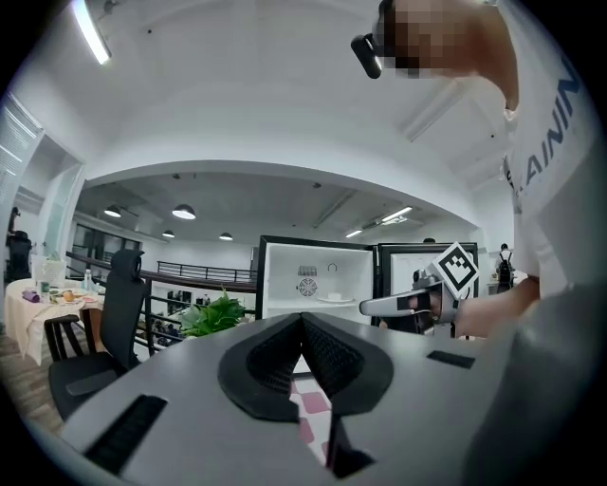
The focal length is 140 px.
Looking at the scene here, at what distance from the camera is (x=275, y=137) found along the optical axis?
140.4cm

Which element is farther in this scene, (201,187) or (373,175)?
(201,187)

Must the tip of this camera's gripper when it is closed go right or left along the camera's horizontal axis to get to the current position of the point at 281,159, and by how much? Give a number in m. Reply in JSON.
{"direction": "left", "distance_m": 0.209}

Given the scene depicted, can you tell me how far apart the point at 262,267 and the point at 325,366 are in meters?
0.36

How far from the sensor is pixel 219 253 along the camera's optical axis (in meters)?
5.29

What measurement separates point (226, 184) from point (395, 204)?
14.969ft

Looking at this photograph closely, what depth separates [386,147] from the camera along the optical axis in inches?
69.26

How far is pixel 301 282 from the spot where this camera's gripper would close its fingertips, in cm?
53.0

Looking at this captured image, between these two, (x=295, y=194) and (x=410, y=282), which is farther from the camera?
(x=295, y=194)

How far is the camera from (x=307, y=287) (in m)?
0.63

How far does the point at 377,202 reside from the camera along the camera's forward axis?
3.71 metres

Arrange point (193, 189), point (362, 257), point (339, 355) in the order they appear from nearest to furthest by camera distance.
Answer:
point (339, 355), point (362, 257), point (193, 189)

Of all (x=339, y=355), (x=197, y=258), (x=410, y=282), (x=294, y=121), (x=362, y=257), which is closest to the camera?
(x=339, y=355)

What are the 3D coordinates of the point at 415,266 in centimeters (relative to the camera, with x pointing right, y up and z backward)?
(39.2, -7.7, -40.8)

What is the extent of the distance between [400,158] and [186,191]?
4.60 m

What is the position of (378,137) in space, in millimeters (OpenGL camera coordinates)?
(1219, 1663, -1767)

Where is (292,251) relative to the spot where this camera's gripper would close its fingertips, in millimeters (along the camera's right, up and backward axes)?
(-36, 27, -386)

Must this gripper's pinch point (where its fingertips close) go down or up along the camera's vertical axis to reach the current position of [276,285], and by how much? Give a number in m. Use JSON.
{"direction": "down", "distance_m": 0.128}

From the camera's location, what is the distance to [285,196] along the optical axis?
3.44 meters

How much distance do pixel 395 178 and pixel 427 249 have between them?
177.8cm

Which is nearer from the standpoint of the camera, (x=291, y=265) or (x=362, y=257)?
(x=362, y=257)

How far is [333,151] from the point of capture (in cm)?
151.3

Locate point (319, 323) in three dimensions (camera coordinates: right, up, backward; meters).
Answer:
(0.013, -0.055, -0.090)

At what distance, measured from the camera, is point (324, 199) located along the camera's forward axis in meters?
3.61

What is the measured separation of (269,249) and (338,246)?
0.22 metres

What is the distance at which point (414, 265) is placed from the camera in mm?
410

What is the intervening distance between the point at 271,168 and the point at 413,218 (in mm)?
4873
